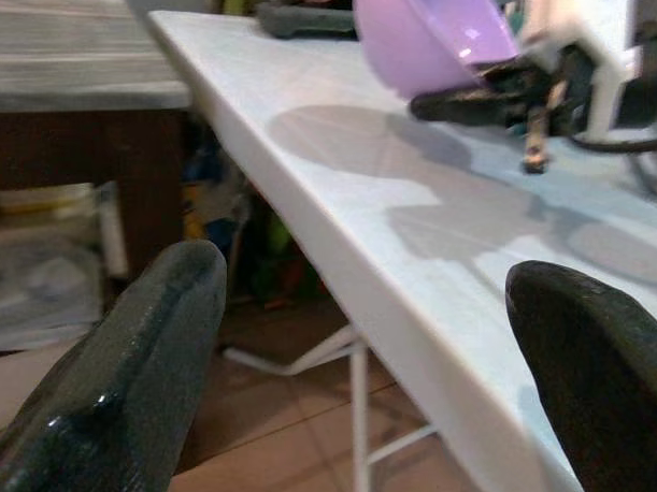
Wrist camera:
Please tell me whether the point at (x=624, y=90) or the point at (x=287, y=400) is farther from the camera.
the point at (x=287, y=400)
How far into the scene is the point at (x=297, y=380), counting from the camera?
approx. 96.5 centimeters
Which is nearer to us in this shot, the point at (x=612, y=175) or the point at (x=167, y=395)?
the point at (x=167, y=395)
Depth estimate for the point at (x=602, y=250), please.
approx. 25.3 centimeters
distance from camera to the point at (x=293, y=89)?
approx. 40.8 centimeters
